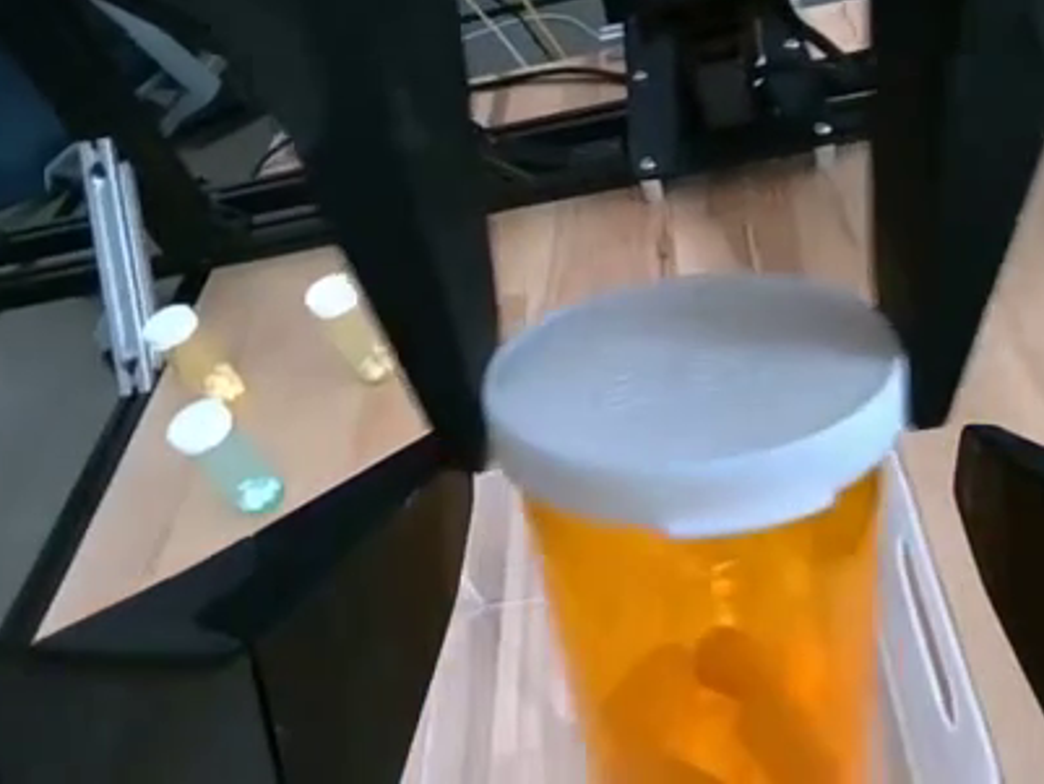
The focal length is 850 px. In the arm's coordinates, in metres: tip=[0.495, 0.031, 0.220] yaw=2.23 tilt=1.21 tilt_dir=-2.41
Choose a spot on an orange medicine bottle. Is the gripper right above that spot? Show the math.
Orange medicine bottle: pixel (691, 550)
Where the gripper would land: (726, 456)
Error right in the image ≈ -0.002 m
Error up in the image ≈ -0.027 m
Image right, in the arm's axes = (cos(yaw), sin(yaw)) = (cos(2.23), sin(2.23)) = (-0.612, 0.790)
Image up, in the arm's axes = (-sin(yaw), cos(yaw)) = (-0.790, -0.612)
Move = error right × image right + error up × image up = -0.002 × (-0.612, 0.790) + (-0.027) × (-0.790, -0.612) = (0.023, 0.015) m
Goal = tip + move = (0.495, 0.031) + (0.023, 0.015) = (0.518, 0.046) m
Distance to move = √(0.023² + 0.015²) = 0.027 m
Lined up (within 0.02 m)? 0.027 ≥ 0.02, so no
